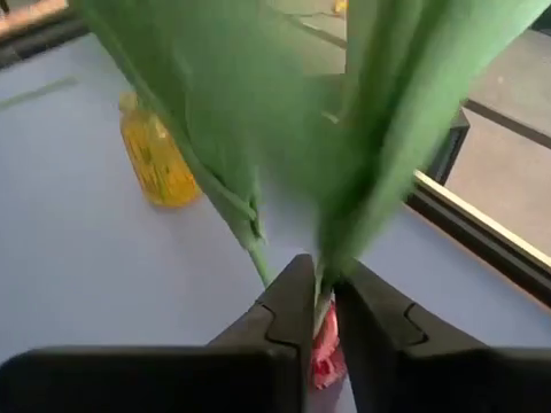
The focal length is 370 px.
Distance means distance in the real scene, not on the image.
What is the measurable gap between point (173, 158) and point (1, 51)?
17.42 inches

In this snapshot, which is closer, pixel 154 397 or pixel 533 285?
pixel 154 397

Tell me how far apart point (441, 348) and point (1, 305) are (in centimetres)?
39.4

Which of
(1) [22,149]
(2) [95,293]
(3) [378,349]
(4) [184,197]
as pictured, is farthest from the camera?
(1) [22,149]

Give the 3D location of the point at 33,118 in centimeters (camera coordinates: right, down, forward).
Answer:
(-31.8, -11.6, 49.9)

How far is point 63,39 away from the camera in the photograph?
609 mm

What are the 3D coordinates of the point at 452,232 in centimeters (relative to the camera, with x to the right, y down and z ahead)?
(16.9, 2.5, 34.6)

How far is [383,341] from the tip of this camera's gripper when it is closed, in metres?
0.044

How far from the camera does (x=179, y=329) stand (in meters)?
0.311

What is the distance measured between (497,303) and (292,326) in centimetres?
30.7

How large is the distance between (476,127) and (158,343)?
5.821 ft

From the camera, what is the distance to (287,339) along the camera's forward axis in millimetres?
60

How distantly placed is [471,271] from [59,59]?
641 millimetres

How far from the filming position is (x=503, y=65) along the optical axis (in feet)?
6.339

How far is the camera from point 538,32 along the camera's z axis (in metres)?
2.137

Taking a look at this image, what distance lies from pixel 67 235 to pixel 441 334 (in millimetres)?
397

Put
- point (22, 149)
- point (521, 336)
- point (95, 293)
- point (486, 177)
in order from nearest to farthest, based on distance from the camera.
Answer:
point (521, 336) < point (95, 293) < point (22, 149) < point (486, 177)

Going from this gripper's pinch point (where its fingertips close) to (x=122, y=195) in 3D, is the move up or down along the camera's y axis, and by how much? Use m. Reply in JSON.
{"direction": "up", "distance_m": 0.031}

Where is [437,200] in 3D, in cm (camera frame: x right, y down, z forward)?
(15.9, -0.6, 35.6)

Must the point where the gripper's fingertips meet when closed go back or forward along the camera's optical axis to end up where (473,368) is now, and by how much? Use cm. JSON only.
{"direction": "back", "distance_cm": 7.0}

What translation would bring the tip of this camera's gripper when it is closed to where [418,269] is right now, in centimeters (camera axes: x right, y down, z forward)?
(11.4, 3.7, 22.0)

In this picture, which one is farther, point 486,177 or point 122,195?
point 486,177

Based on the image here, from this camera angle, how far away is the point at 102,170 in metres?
0.433

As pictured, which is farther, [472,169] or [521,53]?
[521,53]

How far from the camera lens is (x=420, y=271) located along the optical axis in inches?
12.86

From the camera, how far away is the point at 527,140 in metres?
1.587

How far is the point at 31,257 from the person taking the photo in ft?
1.201
